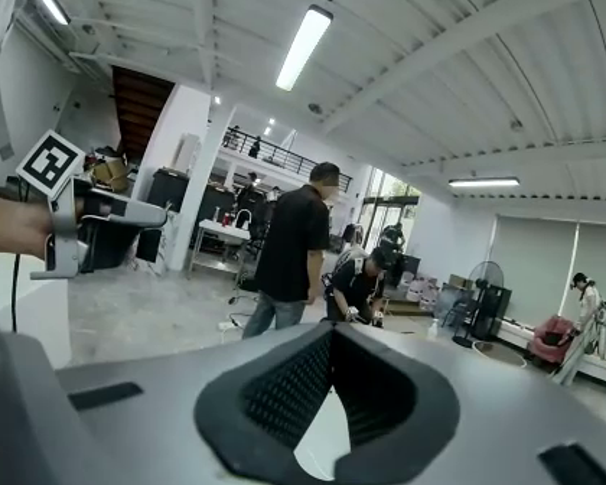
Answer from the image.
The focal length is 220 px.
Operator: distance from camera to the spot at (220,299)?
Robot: It's 261.6 cm away.
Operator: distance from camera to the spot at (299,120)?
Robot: It's 317.8 cm away.
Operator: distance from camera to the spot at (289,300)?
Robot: It's 130.3 cm away.
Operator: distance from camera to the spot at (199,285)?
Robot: It's 283.4 cm away.
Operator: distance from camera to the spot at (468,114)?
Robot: It's 170.8 cm away.
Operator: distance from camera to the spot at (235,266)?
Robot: It's 324.9 cm away.
